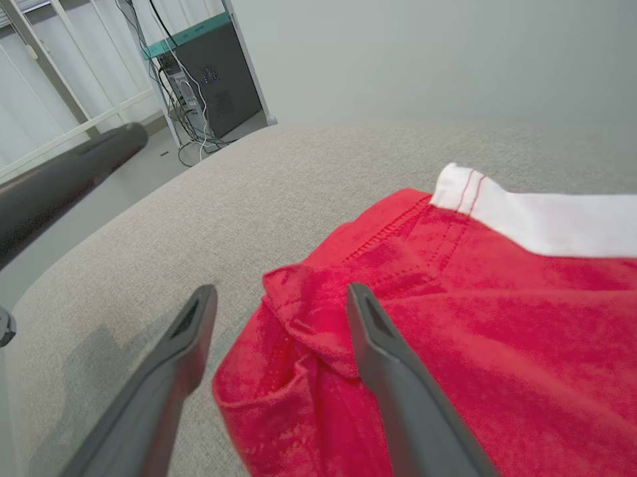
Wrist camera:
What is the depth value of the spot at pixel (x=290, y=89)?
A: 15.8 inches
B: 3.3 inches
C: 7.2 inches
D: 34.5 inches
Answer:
D
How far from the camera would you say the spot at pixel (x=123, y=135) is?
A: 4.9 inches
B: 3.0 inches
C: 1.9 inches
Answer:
A
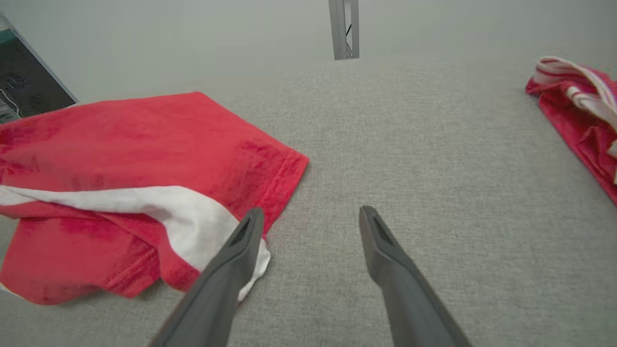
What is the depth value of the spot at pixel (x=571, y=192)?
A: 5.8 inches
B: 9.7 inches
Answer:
A
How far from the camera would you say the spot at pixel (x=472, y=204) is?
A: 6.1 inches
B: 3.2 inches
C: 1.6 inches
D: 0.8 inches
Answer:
A
